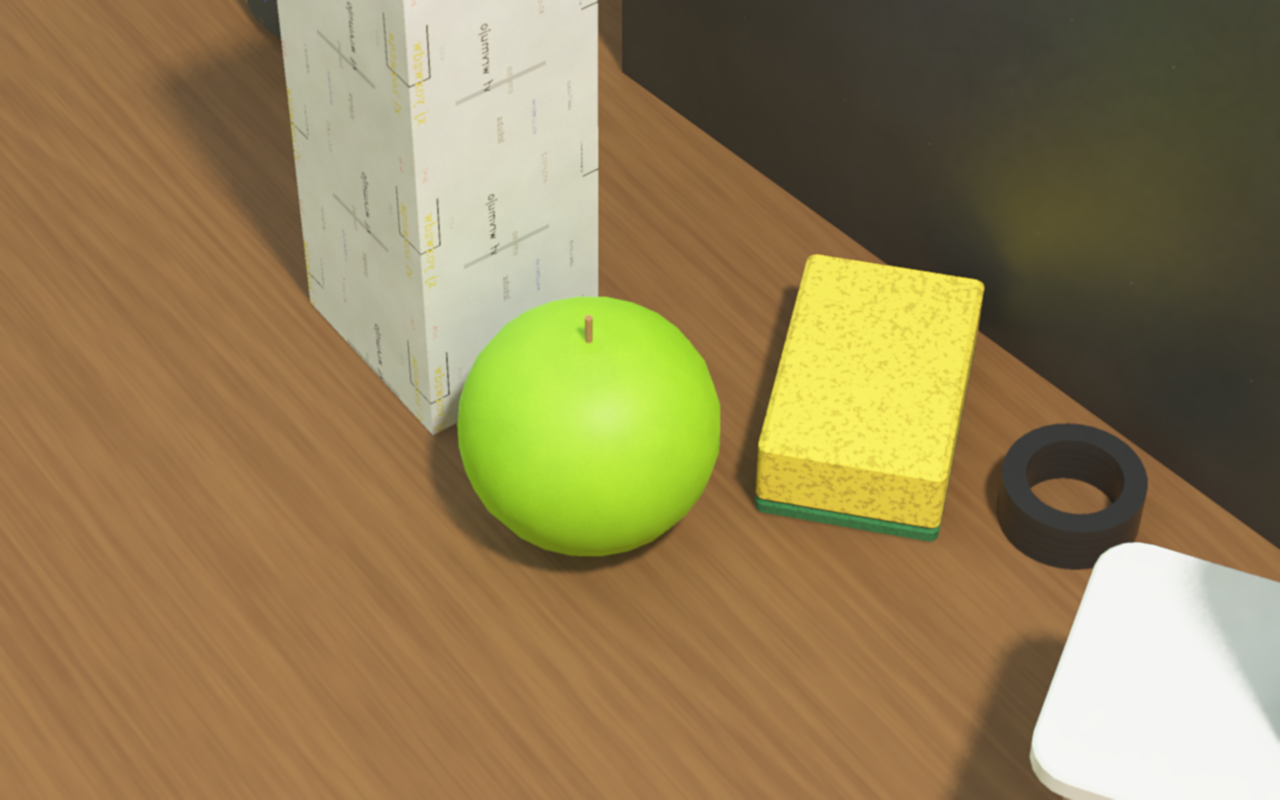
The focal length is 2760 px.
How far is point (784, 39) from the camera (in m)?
0.970
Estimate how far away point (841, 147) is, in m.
0.976
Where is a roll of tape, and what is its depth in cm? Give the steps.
Pixel: (1078, 462)
Edge pixels: (1000, 481), (1142, 512)
Apparent size = sqrt((1142 - 1000)^2 + (512 - 481)^2) = 145 px
Real size: about 4.7 cm
Distance from the camera = focal length * real size / apparent size = 2760 * 4.7 / 145 = 89.5 cm
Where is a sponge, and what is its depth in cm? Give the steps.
Pixel: (869, 398)
Edge pixels: (776, 378), (961, 414)
Apparent size = sqrt((961 - 776)^2 + (414 - 378)^2) = 188 px
Real size: about 6.2 cm
Distance from the camera = focal length * real size / apparent size = 2760 * 6.2 / 188 = 91.0 cm
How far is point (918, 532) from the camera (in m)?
0.899
